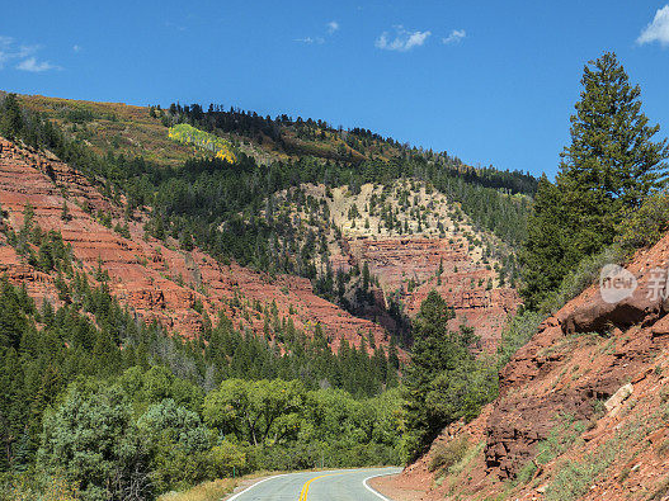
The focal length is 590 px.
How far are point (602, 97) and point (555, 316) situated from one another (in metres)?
16.3

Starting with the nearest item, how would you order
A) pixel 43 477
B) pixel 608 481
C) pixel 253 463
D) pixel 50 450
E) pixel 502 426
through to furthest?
pixel 608 481 < pixel 502 426 < pixel 43 477 < pixel 50 450 < pixel 253 463

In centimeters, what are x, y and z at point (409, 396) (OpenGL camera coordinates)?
(552, -1070, -4234)

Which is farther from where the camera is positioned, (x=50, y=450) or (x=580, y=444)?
(x=50, y=450)

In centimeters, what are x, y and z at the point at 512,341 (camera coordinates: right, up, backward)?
(934, -480, -3016)

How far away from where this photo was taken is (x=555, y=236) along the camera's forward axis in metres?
38.1

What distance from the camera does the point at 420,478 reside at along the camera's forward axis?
3420 centimetres

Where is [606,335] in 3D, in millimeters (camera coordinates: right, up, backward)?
(9102, -2847, -19052)

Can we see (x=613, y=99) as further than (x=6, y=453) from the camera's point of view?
No

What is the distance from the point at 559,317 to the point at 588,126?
16143 mm

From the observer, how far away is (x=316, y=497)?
1045 inches

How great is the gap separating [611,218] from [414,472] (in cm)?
2019

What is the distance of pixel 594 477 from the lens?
1285cm

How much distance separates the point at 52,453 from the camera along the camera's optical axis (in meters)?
44.3

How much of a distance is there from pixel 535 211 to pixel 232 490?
31010 mm

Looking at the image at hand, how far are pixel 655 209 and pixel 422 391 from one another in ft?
75.2

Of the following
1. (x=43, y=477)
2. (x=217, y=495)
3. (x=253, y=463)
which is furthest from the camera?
(x=253, y=463)

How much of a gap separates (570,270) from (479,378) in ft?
27.1

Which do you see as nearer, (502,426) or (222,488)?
(502,426)

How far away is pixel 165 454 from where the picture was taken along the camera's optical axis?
5141cm

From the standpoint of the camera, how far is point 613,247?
949 inches

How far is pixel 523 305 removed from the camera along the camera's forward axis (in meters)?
43.0

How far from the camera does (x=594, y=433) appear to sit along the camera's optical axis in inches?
569
